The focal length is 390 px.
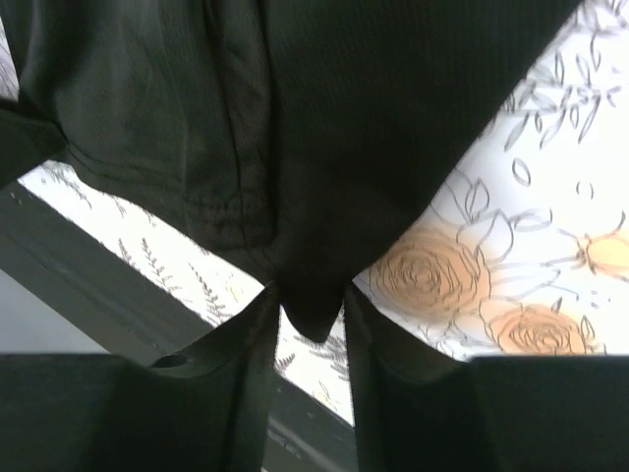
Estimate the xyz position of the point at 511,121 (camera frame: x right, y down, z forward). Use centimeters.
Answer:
(5.0, -3.0, 9.7)

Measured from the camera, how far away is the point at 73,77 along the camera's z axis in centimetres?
14.0

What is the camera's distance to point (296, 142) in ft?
0.375

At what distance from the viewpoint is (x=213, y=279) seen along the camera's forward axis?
187mm

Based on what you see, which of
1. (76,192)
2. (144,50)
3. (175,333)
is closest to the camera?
(144,50)

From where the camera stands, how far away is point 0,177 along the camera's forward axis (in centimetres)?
14.9

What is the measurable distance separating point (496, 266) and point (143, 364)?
0.249m

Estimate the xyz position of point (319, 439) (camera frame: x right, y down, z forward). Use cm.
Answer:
(0.3, 11.7, 22.7)

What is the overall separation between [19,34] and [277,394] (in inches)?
8.07

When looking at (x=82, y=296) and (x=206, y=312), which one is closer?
(x=206, y=312)

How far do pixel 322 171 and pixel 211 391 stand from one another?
0.080m

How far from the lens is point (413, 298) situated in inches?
5.55

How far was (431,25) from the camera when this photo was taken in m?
0.085

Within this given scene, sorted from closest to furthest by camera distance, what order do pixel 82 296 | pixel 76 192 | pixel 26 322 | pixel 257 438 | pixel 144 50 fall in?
pixel 257 438 → pixel 144 50 → pixel 76 192 → pixel 82 296 → pixel 26 322

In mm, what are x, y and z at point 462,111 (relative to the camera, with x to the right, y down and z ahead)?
(36, -32, 95)

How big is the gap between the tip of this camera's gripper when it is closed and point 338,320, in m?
0.025

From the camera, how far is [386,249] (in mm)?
131

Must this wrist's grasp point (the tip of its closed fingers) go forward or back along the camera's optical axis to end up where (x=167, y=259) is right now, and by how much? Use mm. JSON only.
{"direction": "forward", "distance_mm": 46}

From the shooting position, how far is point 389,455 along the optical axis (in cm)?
6.4

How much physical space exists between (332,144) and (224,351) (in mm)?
64

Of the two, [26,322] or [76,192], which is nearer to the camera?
[76,192]

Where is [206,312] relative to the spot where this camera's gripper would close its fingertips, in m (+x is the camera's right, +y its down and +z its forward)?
(-0.056, 0.019, 0.057)

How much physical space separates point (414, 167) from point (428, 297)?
2.06 inches

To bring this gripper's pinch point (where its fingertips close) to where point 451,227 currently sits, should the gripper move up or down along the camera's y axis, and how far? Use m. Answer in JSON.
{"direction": "up", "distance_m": 0.023}

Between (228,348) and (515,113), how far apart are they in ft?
0.293

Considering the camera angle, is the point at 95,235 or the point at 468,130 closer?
the point at 468,130

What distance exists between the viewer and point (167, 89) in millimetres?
116
